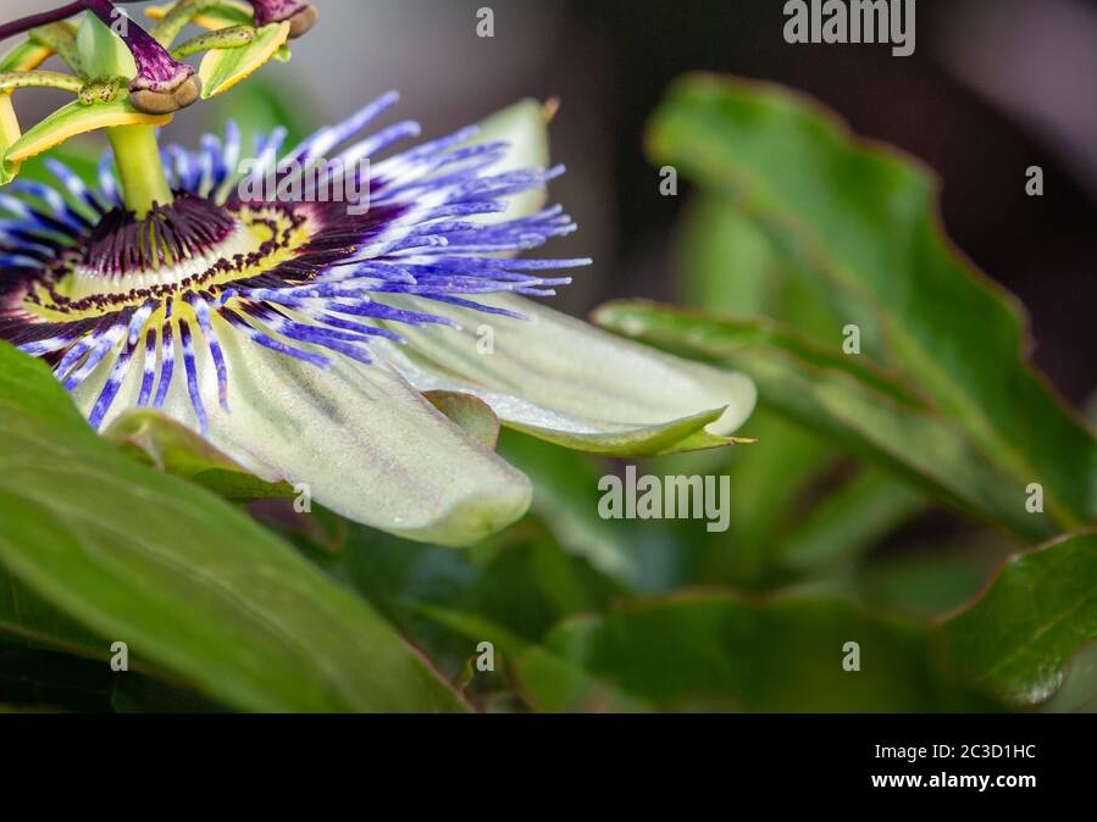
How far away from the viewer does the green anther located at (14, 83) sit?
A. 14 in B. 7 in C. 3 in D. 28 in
B. 7 in
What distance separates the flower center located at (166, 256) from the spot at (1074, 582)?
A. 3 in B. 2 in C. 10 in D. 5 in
A. 3 in
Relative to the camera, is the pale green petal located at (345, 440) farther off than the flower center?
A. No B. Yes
A. No
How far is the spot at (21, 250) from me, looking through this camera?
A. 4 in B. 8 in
B. 8 in
